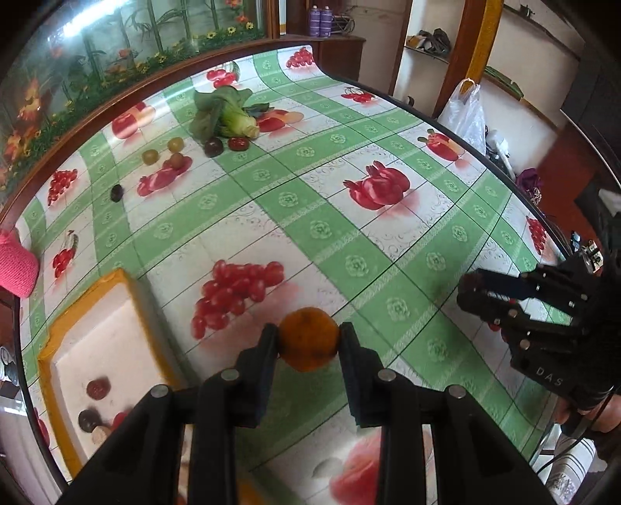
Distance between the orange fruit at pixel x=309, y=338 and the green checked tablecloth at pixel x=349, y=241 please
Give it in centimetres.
Around 13.4 centimetres.
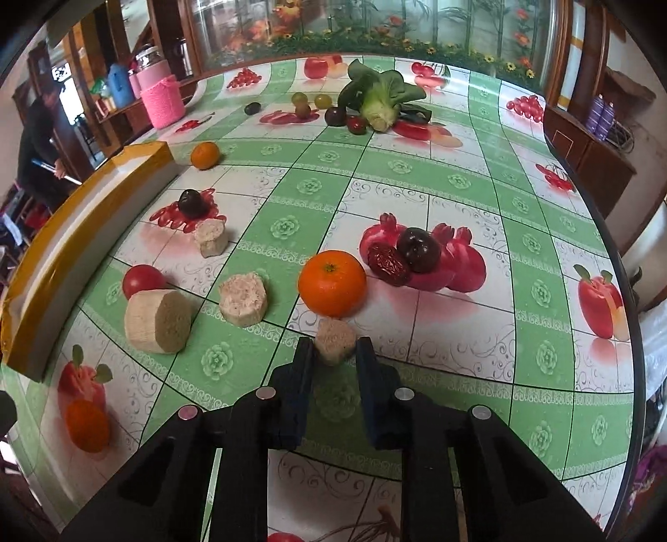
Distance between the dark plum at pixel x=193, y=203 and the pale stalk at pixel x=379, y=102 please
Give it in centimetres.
Around 23.0 centimetres.
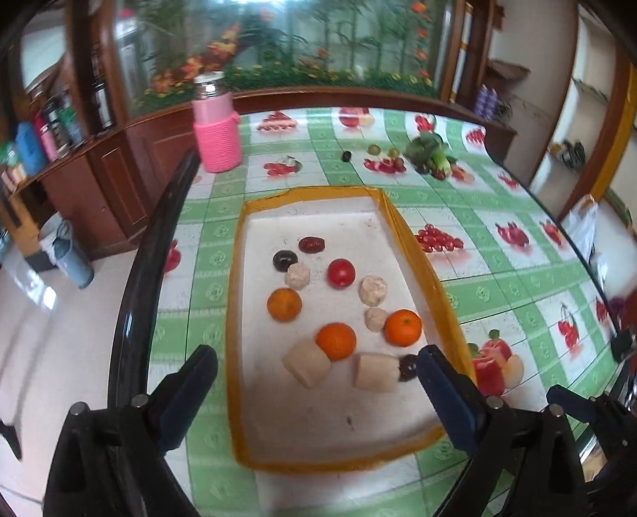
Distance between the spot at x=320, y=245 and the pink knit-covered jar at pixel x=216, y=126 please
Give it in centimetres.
Around 27.4 centimetres.
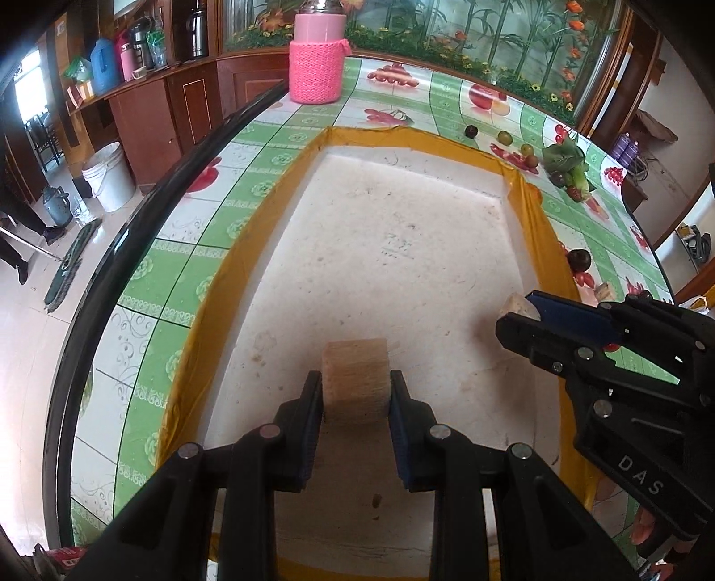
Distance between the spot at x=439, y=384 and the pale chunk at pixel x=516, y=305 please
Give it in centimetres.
Around 5.8 centimetres.
